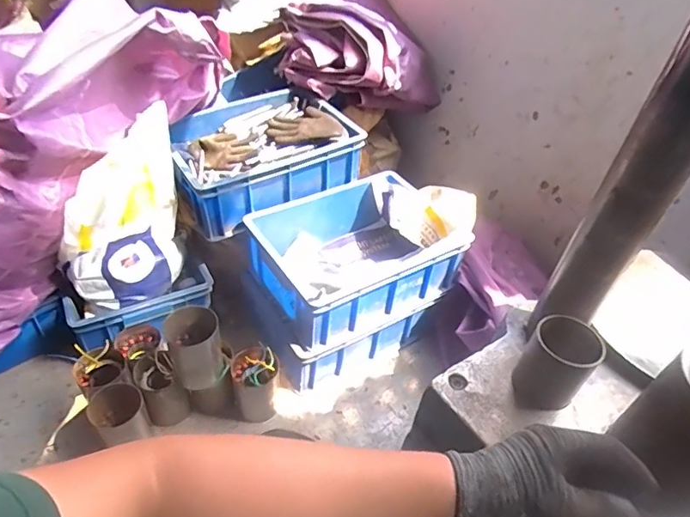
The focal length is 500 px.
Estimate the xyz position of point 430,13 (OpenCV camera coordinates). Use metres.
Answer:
(0.218, -0.631, 1.319)

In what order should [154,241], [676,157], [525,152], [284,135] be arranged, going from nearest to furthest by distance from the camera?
[676,157]
[154,241]
[284,135]
[525,152]

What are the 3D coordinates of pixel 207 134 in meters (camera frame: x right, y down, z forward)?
(-0.316, -0.284, 1.141)

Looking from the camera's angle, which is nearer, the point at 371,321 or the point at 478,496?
the point at 478,496

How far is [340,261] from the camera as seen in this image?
1125mm

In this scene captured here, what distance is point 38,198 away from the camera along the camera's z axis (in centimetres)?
79.5

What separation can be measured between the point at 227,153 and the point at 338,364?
20.55 inches

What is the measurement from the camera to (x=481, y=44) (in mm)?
1240

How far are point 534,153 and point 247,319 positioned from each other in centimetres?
78.8

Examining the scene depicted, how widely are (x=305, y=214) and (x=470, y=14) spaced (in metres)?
0.642

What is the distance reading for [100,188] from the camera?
0.876 meters

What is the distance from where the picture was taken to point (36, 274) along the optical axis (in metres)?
0.910

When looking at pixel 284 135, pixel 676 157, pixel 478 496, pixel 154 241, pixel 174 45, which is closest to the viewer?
pixel 478 496

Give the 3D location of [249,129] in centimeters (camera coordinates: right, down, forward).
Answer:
(-22.4, -30.1, 116.9)

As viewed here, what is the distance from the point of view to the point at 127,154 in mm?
890

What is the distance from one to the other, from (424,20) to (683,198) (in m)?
0.751

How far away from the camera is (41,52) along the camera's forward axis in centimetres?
81.9

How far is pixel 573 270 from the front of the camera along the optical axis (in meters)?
0.572

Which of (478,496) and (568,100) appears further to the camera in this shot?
(568,100)

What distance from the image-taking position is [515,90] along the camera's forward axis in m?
1.211

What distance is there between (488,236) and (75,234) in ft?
2.847

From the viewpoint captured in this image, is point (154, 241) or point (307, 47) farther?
point (307, 47)

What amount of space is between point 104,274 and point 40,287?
0.414ft
